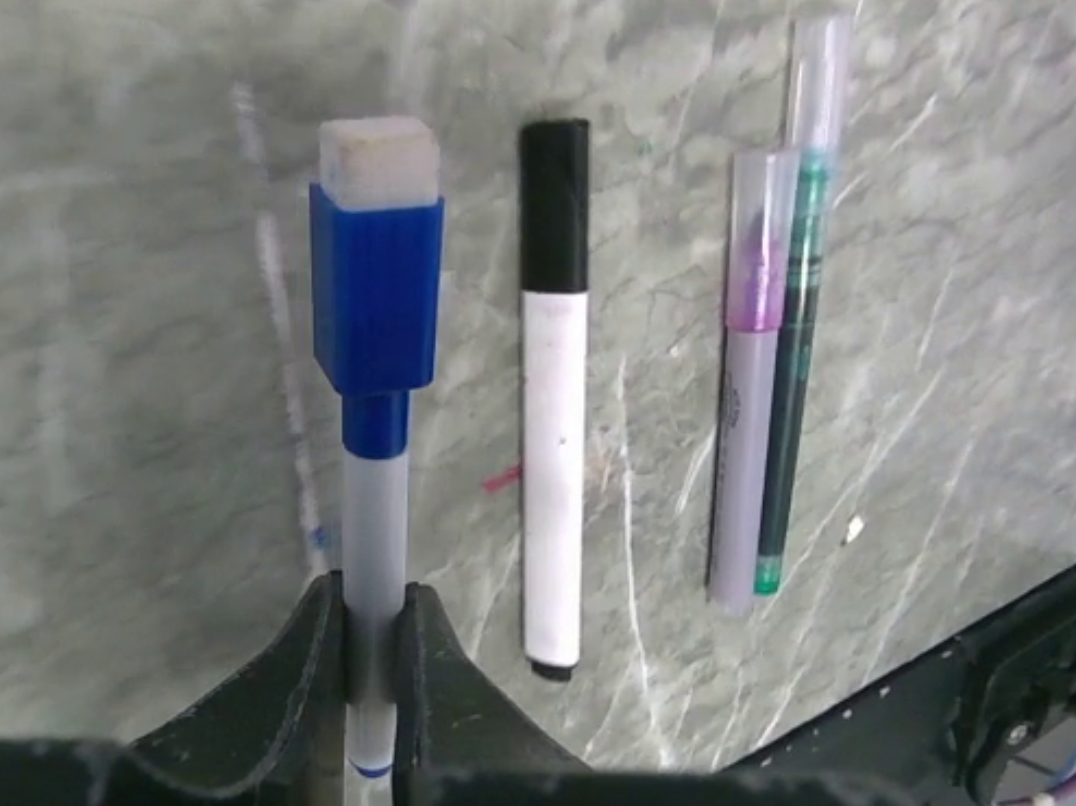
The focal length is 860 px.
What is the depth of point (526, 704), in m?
0.215
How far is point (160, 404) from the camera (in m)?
0.141
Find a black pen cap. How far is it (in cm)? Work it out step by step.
Pixel: (554, 147)
Endpoints: (554, 120), (554, 292)
Apparent span = 292 − 120 = 172 px
True span ≈ 3.0 cm
Depth = focal length × true span / apparent span = 860 × 3.0 / 172 = 15.0 cm
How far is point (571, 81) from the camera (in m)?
0.157
